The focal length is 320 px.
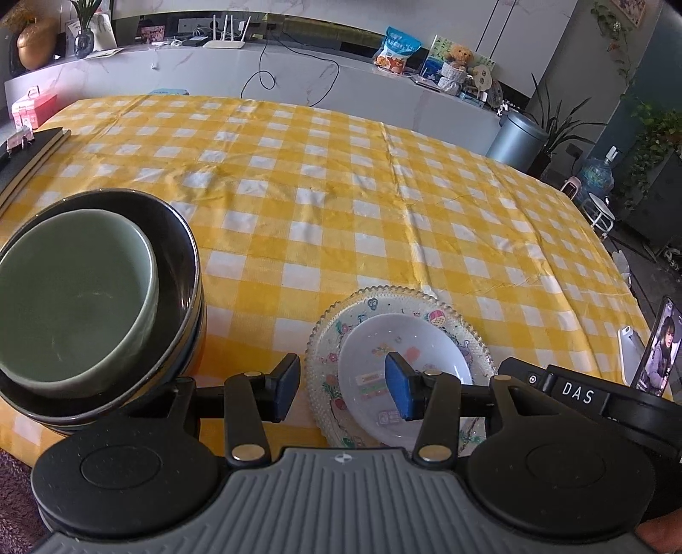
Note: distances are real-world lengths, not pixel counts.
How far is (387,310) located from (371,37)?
68.23 inches

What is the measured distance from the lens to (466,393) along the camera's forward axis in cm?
9.3

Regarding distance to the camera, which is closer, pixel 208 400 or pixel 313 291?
pixel 208 400

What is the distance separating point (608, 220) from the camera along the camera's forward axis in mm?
1574

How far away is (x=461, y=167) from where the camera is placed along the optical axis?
0.502 meters

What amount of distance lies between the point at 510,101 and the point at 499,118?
32.1cm

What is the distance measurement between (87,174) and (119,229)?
0.854 ft

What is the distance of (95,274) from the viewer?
0.451 feet

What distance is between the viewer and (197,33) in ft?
3.773

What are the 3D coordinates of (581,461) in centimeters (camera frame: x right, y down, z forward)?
(5.1, 3.8, 4.6)

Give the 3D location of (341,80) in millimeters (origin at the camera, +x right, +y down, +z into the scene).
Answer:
(-5, -969, 1287)

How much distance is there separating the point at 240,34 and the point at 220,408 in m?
1.762

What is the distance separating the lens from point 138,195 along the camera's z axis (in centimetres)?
14.2

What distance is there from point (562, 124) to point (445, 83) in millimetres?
857

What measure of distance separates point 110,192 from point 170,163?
0.212 meters

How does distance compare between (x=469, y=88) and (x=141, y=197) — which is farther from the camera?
(x=469, y=88)

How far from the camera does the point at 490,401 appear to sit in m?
0.086

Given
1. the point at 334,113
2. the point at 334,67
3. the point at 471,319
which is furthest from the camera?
the point at 334,67

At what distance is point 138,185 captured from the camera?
0.922 feet

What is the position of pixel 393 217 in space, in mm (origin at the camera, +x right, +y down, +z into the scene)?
(57, -75, 347)

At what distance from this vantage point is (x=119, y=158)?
0.302 m

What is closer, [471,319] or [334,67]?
[471,319]

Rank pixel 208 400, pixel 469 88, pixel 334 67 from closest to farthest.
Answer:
pixel 208 400 → pixel 334 67 → pixel 469 88
